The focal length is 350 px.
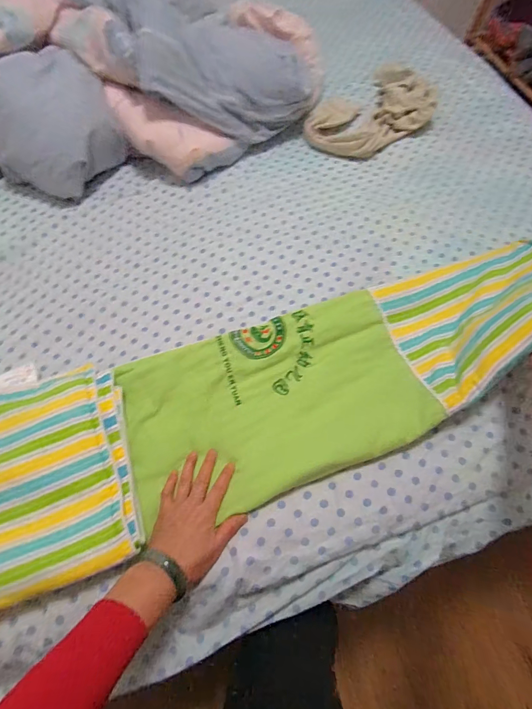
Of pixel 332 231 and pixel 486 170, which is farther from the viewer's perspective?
pixel 486 170

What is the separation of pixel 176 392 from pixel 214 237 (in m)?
0.331

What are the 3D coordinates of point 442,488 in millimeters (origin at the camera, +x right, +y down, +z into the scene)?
(232, 175, 468)

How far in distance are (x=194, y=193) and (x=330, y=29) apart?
2.777ft

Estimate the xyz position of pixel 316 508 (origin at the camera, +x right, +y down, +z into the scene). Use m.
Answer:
(0.066, 0.201, 0.465)

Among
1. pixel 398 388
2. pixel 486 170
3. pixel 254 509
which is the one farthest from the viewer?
pixel 486 170

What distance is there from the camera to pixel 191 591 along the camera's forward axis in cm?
43.4

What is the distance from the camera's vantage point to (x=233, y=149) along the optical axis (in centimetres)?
75.2

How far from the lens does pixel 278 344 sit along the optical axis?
541 millimetres

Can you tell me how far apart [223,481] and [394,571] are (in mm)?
256

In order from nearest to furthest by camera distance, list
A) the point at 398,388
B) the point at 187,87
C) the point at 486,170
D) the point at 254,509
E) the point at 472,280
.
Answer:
1. the point at 254,509
2. the point at 398,388
3. the point at 472,280
4. the point at 187,87
5. the point at 486,170

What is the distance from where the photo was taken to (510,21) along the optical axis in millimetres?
1821

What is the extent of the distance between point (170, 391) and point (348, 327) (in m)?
0.285

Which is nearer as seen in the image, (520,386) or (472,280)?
(520,386)

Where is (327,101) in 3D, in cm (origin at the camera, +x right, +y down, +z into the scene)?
(15.3, -62.9, 87.3)

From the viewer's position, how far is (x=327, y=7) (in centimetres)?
118.3

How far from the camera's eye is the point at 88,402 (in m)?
0.481

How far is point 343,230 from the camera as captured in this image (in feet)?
2.241

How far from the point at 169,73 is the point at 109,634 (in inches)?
32.89

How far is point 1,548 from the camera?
1.337 ft

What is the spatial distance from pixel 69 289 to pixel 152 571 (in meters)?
0.495

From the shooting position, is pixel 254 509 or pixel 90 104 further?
pixel 90 104

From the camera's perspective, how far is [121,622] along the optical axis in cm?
34.6
